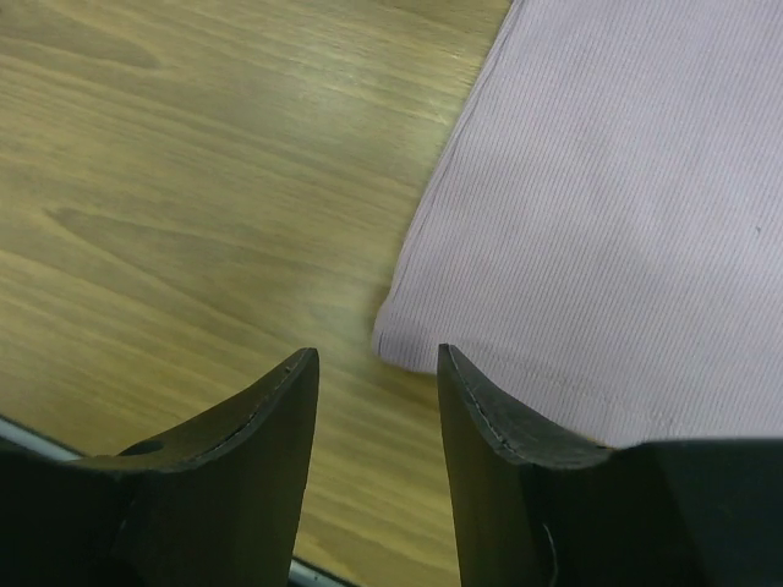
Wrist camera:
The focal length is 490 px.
Horizontal alignment with the cloth at (593, 247) requires moving which way, left or right?
1. left 2. right
2. right
How far does the hand have to reach forward to get level with the cloth at (593, 247)?
1. 3.9 cm 2. 7.5 cm
1. 3.9 cm
